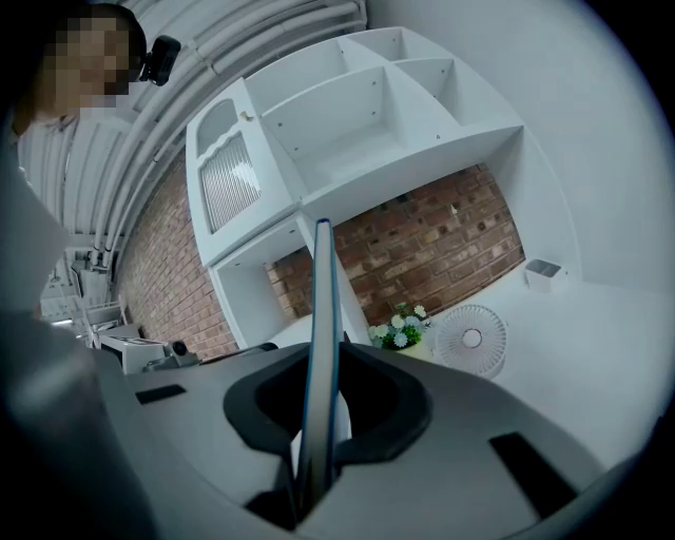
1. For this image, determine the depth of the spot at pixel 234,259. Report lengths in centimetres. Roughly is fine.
35 centimetres
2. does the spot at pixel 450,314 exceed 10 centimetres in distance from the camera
yep
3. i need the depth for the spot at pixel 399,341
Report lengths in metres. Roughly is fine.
0.38 metres
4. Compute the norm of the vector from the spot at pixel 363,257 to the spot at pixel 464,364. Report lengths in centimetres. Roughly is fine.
45 centimetres
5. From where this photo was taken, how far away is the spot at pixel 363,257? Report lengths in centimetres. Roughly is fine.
59 centimetres
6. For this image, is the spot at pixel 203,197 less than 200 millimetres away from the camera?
nope
